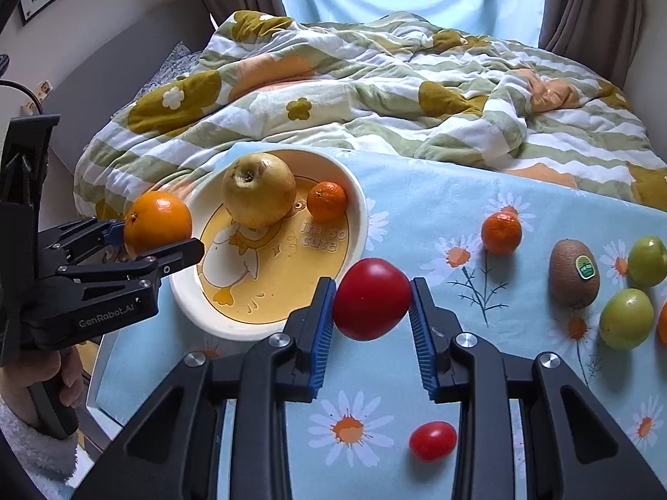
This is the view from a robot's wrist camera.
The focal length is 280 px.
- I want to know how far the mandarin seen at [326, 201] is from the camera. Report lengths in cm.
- 24.4 cm
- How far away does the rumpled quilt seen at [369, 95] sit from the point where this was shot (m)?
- 0.658 m
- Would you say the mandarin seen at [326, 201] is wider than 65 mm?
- no
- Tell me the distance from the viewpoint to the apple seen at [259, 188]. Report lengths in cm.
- 22.9 cm
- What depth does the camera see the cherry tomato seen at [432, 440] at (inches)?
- 5.5 in
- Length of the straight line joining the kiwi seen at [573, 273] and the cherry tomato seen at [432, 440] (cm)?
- 16.5 cm
